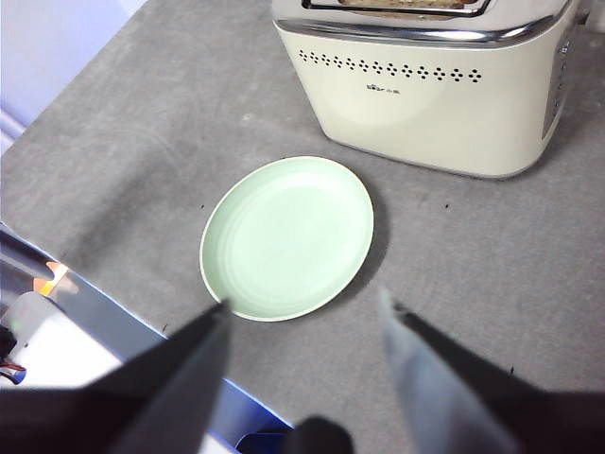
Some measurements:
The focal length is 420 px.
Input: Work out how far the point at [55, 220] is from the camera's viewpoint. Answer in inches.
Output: It's 24.8 in away.
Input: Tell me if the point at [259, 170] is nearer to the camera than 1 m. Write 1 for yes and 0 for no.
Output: 1
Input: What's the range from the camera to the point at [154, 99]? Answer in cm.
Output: The point at [154, 99] sits about 70.4 cm away.
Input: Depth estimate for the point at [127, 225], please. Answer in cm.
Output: 57.7 cm, roughly.
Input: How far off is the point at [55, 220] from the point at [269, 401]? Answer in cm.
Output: Approximately 44.4 cm.
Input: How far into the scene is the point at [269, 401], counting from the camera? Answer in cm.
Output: Its depth is about 39.6 cm.
